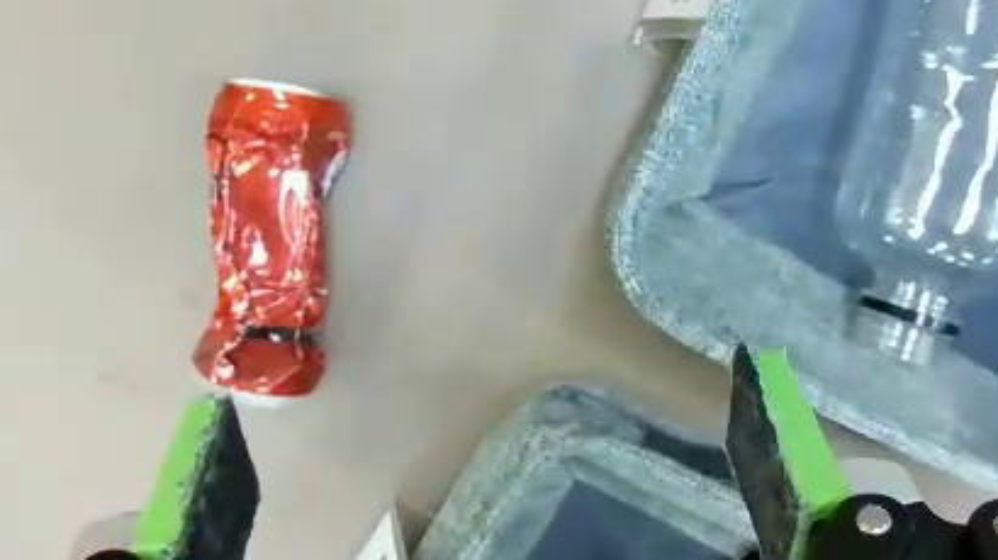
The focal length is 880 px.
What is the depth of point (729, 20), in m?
0.275
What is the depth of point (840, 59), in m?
0.339
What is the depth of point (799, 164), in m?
0.340
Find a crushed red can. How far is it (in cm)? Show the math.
Pixel: (278, 140)
Edges: (250, 396), (284, 84)
Size in pixels = √((284 - 250)² + (396 - 84)²) = 314 px
True size ≈ 11.9 cm
Distance = focal length · true size / size in pixels = 880 · 11.9 / 314 = 33.4 cm
